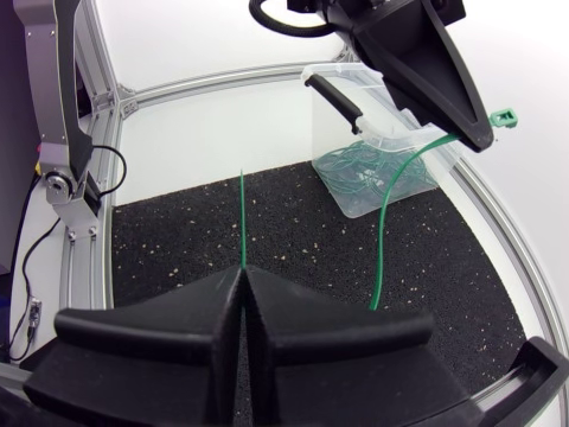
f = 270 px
Query: Estimate the distance from the camera to the bin at pixel (370, 173). Report lengths in meters.
Result: 0.342
Query: 1m — is the spot at (205, 138) closer than that to the camera? Yes or no?
Result: yes
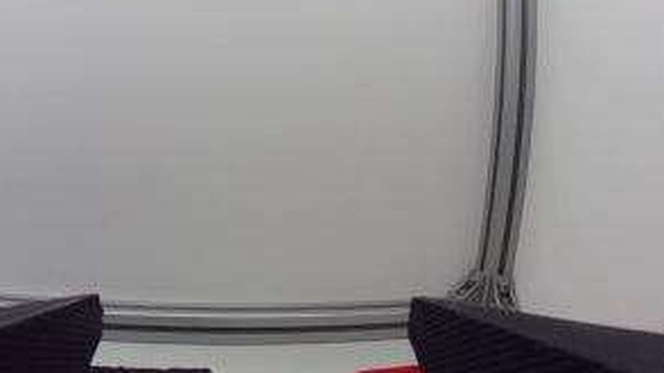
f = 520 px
Query: Estimate the distance from the camera to the spot at (638, 191). Report lengths in meters.
Result: 0.435
Query: 0.38m — is the spot at (504, 283) closer than that to the camera? Yes or no?
Result: no
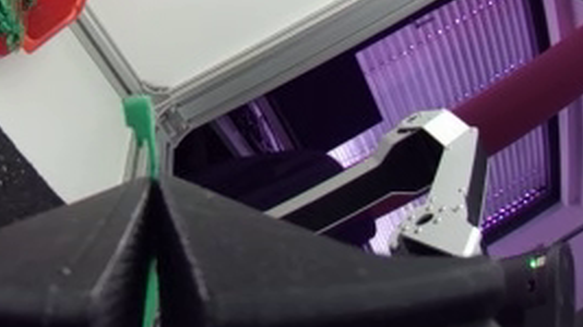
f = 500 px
Query: Estimate the distance from the camera to the spot at (311, 129). Report lengths in meters.
Result: 2.239
Query: 6m — is the spot at (381, 62) closer than that to the camera? Yes or no?
Result: yes
